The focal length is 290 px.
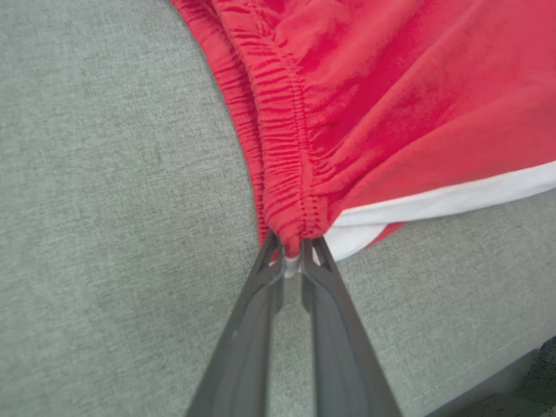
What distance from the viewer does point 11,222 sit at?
3.90 inches

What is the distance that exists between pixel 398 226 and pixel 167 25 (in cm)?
13.5

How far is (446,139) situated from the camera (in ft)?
0.379

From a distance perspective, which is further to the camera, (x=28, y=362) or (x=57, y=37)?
(x=57, y=37)

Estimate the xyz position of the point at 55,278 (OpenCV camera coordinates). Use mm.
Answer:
(-76, 24, 98)

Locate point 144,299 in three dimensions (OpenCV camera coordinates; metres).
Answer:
(-0.047, 0.032, 0.101)

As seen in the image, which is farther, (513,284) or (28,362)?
(513,284)

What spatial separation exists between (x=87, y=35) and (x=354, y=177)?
0.129 m

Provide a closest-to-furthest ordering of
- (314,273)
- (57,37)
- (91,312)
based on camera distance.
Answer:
1. (314,273)
2. (91,312)
3. (57,37)

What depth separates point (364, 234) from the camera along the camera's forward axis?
114 mm

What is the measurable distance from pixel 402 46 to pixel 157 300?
14.9 centimetres

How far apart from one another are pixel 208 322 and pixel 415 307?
8.4 centimetres

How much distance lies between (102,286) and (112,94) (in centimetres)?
7.5

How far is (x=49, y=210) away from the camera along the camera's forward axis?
0.332 feet

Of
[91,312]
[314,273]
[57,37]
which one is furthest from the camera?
[57,37]

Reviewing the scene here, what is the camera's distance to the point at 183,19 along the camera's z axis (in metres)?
0.126

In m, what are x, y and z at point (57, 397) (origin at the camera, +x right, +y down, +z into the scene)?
(-0.073, 0.063, 0.094)

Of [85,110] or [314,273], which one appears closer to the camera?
[314,273]

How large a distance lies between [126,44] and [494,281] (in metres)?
0.196

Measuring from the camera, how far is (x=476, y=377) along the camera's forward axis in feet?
0.393

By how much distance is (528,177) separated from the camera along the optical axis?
0.126 meters

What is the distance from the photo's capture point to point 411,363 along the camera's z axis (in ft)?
0.373

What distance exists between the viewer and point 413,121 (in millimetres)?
121
